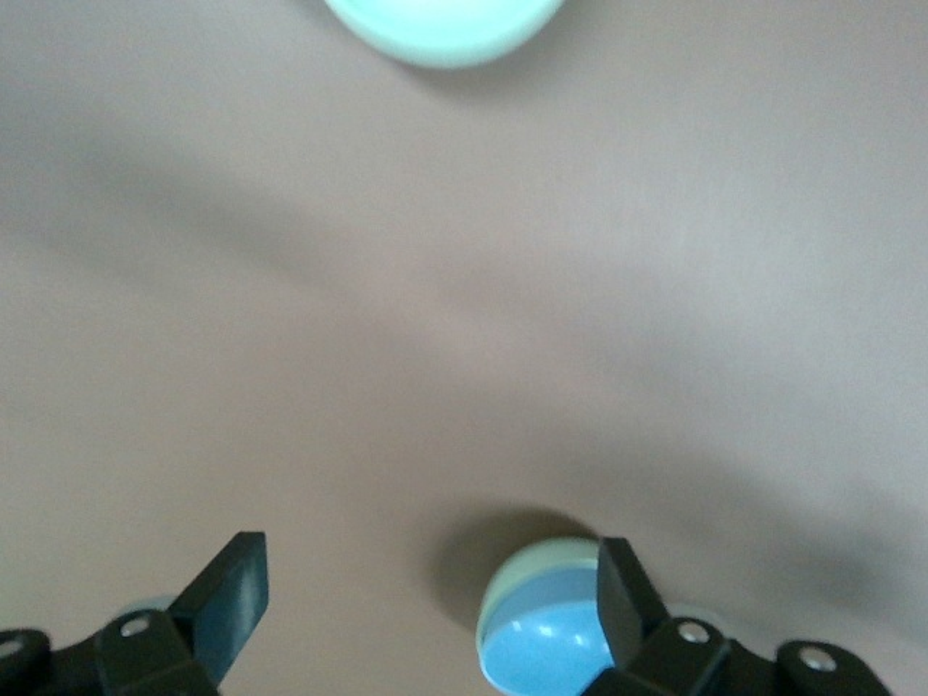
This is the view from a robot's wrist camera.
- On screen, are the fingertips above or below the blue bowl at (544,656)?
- above
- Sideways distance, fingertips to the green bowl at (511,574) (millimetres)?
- right by 40 millimetres
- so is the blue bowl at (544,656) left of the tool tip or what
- no
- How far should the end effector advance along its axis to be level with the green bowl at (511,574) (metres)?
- approximately 0.220 metres
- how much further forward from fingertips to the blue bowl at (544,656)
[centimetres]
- approximately 24.0 centimetres
